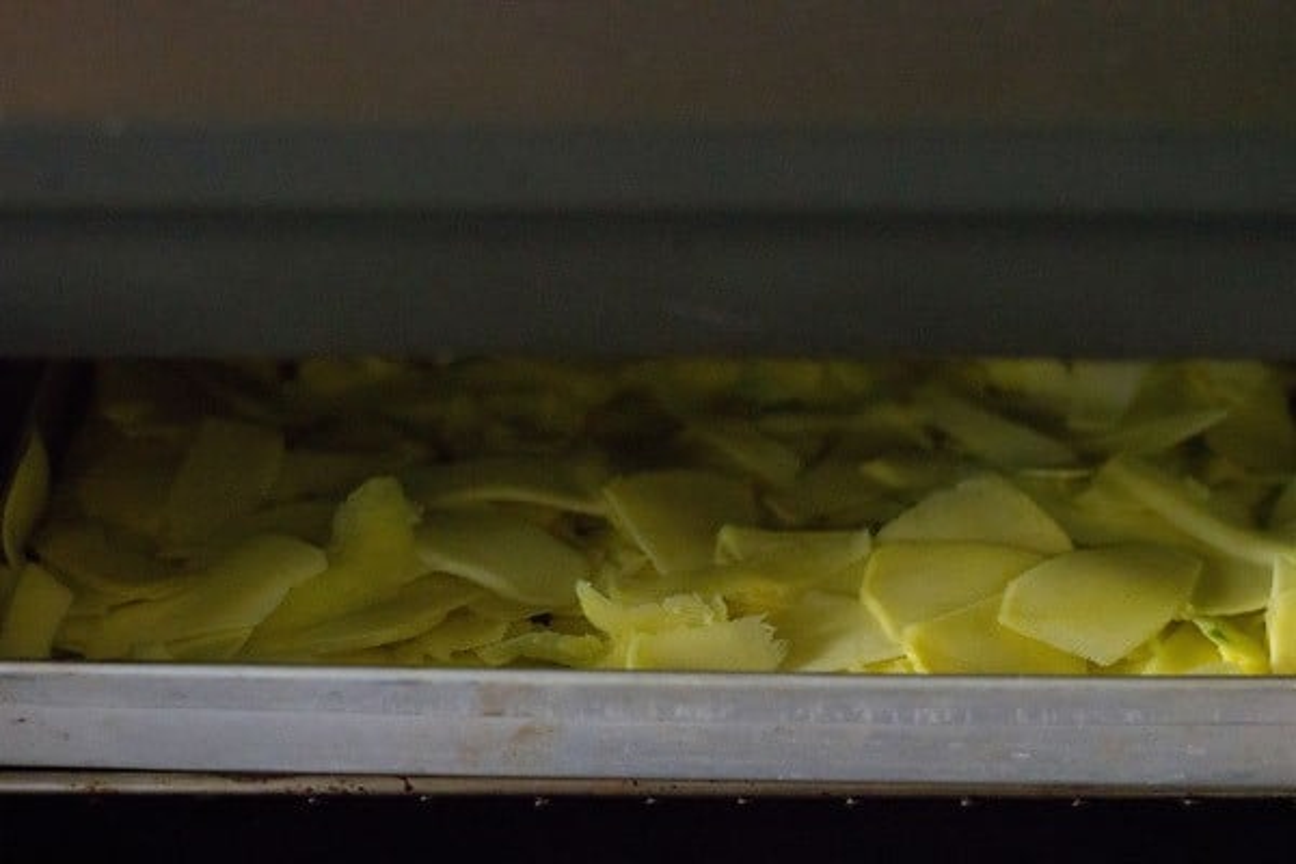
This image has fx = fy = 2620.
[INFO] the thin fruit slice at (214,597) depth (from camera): 0.721m
